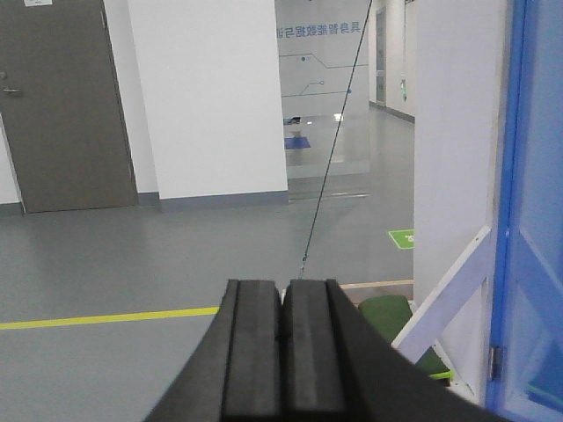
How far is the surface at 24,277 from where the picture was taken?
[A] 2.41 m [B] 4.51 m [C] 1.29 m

A

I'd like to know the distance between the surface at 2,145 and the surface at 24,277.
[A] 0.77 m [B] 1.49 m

B

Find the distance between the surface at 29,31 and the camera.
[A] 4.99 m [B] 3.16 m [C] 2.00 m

B

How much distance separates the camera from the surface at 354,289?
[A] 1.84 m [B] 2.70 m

A

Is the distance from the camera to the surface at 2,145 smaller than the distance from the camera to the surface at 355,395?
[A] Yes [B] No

B

